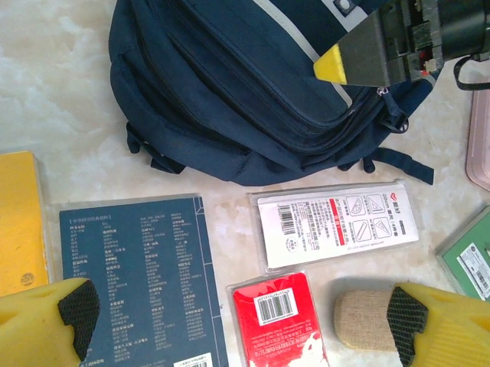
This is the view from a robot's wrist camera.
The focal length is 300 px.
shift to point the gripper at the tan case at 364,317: 13.0 cm right, 19.4 cm down
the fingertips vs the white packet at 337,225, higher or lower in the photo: lower
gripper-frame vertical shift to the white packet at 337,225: 12.2 cm down
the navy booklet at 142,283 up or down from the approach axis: down
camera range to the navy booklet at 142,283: 26.9 cm
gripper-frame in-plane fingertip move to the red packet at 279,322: 3.8 cm right, 18.3 cm down
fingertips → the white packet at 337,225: 28.0 cm
